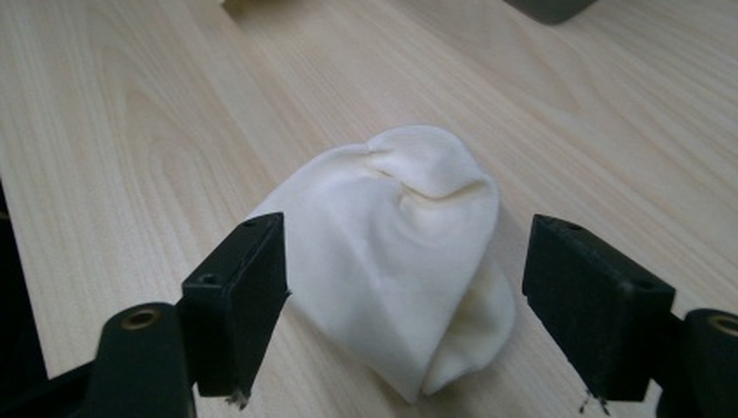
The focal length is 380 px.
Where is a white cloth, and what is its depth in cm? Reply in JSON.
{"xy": [389, 204], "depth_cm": 13.3}
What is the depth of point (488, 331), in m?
0.124
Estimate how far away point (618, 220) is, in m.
0.148
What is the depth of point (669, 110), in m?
0.169
